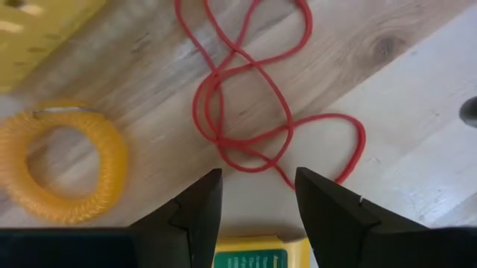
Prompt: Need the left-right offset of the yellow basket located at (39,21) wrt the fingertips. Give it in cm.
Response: Left 7.6 centimeters.

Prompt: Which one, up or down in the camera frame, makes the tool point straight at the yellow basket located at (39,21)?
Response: Up.

